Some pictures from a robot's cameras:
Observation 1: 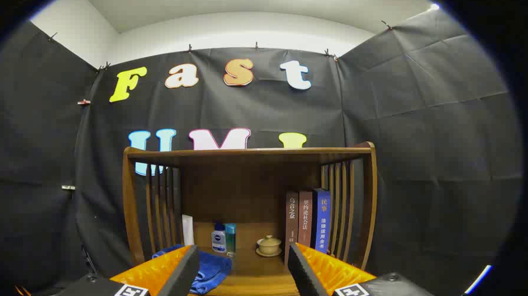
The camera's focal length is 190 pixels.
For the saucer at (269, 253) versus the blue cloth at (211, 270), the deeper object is the saucer.
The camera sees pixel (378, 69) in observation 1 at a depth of 39.9 inches.
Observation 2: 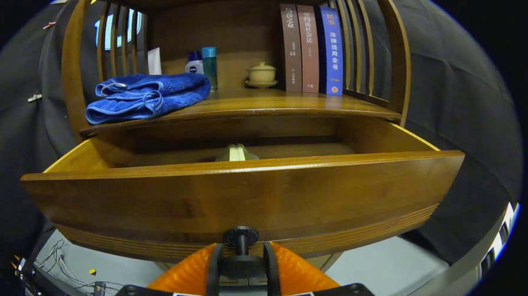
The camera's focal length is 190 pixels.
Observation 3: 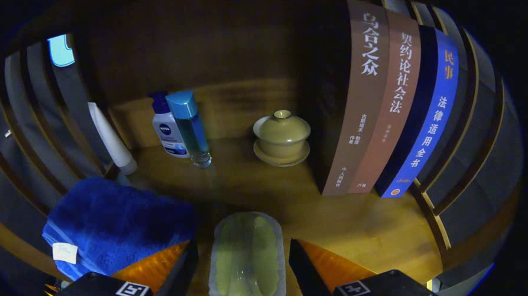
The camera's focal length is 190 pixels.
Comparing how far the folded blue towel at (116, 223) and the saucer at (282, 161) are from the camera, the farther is the saucer.
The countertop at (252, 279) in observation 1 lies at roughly 15.5 inches from the camera.
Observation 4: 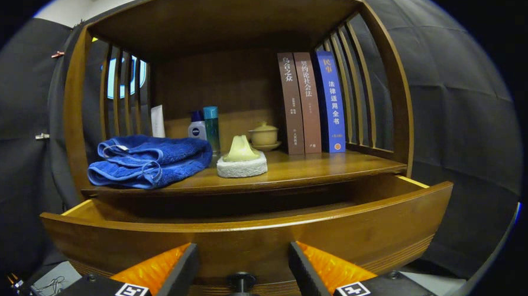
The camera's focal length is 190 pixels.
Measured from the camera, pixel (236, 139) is 11.2 inches away.
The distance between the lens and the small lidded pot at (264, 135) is 18.3 inches.
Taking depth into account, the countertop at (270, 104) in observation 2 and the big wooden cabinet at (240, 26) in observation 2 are 15.5 inches apart.
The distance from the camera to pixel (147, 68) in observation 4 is 19.0 inches.
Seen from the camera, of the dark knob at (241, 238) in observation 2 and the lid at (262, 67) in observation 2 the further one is the lid.
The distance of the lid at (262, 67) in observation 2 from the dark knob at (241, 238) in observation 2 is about 17.2 inches.
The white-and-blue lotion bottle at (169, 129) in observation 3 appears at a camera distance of 10.6 inches.
